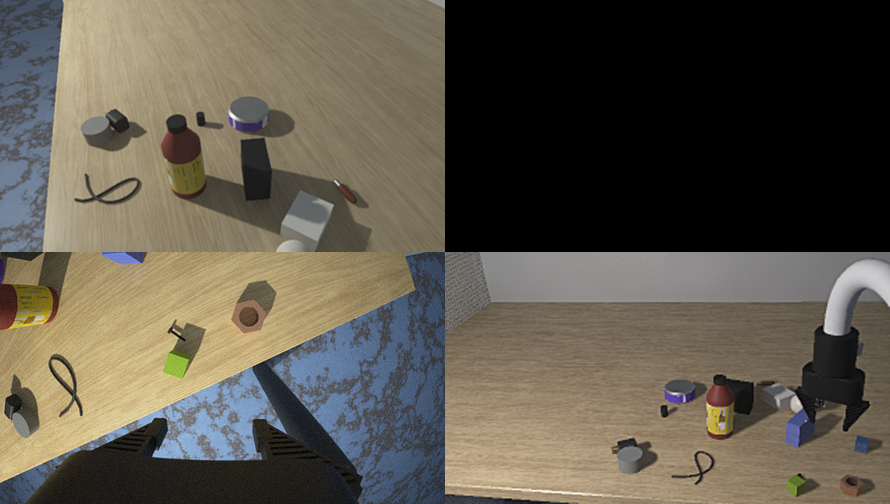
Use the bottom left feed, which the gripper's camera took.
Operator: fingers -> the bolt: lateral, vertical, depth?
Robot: left: 2.3 inches; up: 1.5 inches; forward: 6.6 inches
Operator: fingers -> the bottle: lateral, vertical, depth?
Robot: left: 10.1 inches; up: 4.0 inches; forward: 3.8 inches
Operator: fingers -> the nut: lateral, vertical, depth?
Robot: right: 1.9 inches; up: 2.4 inches; forward: 6.2 inches
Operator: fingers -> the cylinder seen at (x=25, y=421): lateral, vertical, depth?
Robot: left: 14.5 inches; down: 3.9 inches; forward: 5.2 inches
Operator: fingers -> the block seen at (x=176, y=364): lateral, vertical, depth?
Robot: left: 2.1 inches; up: 0.1 inches; forward: 5.8 inches
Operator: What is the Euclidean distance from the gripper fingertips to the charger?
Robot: ~17.0 inches
